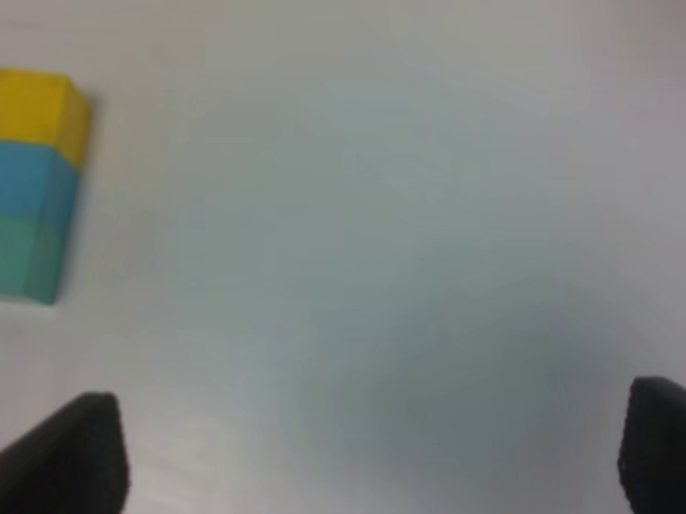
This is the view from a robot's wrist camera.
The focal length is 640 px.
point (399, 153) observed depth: 40 centimetres
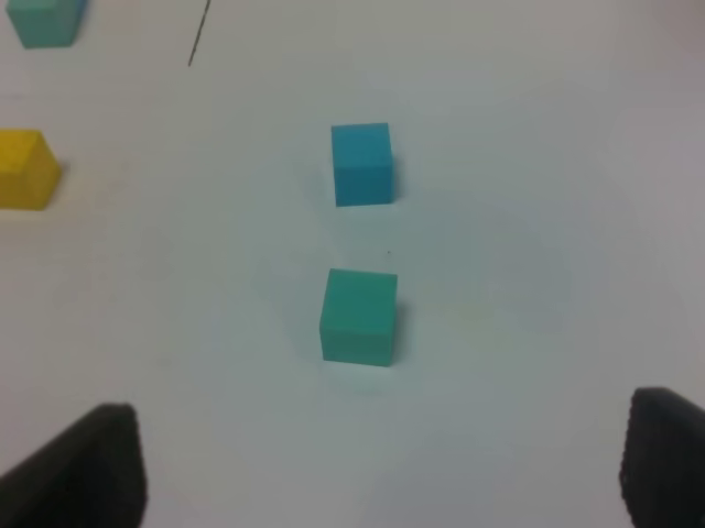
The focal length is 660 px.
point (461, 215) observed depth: 46 centimetres
